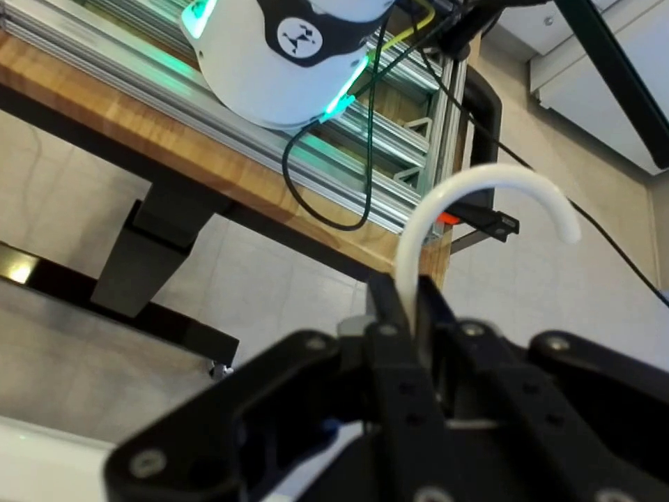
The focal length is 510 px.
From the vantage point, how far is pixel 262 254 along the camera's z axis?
5.023ft

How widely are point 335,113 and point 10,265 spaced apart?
92.8cm

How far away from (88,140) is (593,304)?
2.191 meters

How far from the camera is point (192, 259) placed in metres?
1.419

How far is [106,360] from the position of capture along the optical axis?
48.39 inches

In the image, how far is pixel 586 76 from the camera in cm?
236.6

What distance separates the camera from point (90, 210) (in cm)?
132.2

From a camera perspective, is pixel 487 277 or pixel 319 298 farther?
pixel 487 277

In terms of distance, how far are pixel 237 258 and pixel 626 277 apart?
185.2 centimetres

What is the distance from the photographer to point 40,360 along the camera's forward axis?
1160 mm

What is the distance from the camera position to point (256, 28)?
412 millimetres

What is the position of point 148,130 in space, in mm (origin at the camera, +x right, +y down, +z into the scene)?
(-178, -115, 480)

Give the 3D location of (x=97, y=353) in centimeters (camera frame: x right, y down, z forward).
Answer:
(-58.0, 25.1, 122.3)

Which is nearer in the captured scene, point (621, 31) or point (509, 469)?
point (509, 469)

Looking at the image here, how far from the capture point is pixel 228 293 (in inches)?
56.67

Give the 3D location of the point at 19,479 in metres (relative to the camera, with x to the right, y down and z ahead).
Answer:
(-0.200, 0.145, 0.315)

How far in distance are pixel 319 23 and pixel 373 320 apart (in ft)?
1.045

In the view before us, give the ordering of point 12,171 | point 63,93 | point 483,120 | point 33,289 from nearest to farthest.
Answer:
point 63,93
point 483,120
point 33,289
point 12,171

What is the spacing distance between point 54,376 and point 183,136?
931 mm

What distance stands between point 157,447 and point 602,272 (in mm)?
2536

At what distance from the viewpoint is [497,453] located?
0.298 ft

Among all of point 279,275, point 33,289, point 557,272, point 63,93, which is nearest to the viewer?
point 63,93

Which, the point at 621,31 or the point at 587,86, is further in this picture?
the point at 587,86
